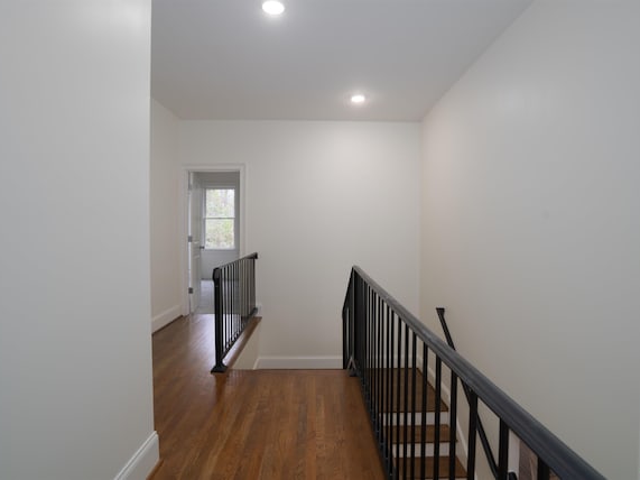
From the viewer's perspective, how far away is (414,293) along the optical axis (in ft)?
15.1

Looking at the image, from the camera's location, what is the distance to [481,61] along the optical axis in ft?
9.32

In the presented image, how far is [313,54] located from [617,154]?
224 cm

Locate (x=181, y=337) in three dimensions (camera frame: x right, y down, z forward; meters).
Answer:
(-1.59, 1.11, 3.73)

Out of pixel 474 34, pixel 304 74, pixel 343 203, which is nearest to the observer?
pixel 474 34

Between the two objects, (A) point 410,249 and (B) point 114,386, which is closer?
(B) point 114,386

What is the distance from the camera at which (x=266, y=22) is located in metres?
2.36

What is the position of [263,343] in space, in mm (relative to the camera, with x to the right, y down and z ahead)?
(-783, 1446, 4576)

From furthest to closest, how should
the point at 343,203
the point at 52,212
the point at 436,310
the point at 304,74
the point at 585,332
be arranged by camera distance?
1. the point at 343,203
2. the point at 436,310
3. the point at 304,74
4. the point at 585,332
5. the point at 52,212

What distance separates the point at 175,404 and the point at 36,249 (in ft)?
5.84

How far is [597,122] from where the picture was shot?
1652 millimetres

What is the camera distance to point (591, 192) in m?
1.70

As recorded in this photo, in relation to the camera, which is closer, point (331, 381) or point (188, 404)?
point (188, 404)

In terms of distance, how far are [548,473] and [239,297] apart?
136 inches

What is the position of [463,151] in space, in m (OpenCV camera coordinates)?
(1.41, -0.87, 3.25)

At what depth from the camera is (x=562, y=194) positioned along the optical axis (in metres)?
1.91

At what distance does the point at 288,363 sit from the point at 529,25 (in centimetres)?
437

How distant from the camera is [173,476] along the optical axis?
163cm

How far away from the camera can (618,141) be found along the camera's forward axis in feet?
5.07

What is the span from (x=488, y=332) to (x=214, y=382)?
89.7 inches

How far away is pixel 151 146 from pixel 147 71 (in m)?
2.43

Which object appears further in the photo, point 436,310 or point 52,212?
point 436,310

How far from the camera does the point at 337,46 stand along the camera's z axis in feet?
8.75
